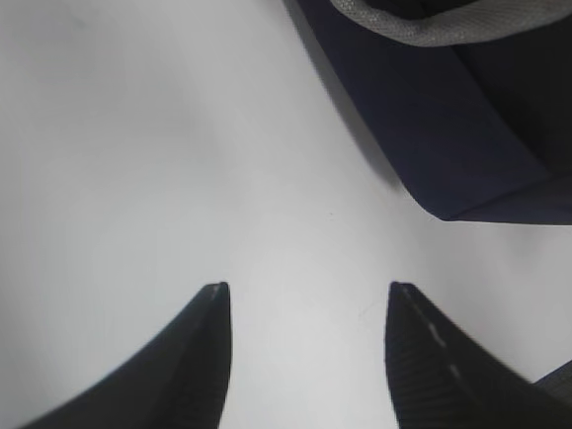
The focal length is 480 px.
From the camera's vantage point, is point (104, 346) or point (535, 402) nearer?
point (535, 402)

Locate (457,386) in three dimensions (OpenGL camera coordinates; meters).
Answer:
(0.026, -0.026, -0.076)

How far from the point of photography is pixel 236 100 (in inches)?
14.60

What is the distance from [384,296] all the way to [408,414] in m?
0.30

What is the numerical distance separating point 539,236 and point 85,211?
0.37 metres

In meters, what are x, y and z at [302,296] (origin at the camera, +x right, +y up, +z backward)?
(0.014, -0.066, -0.396)

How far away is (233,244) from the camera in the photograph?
0.39 meters

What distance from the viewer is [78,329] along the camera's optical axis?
38.6 centimetres

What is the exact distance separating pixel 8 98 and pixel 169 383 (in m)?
0.35

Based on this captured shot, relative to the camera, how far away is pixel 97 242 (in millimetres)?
380

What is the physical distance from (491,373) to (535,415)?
0.01m

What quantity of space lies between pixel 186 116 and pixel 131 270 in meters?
0.13

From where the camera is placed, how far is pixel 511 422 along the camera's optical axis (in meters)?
0.07

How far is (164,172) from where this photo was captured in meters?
0.38

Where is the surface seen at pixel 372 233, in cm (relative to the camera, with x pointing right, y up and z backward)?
(7.1, -1.6, -39.5)

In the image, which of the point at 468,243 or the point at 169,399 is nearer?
the point at 169,399

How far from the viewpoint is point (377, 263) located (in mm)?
398

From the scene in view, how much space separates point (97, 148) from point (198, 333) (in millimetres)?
313

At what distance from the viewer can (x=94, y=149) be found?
370 mm

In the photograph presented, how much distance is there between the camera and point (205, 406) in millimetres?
97

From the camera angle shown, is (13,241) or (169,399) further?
(13,241)
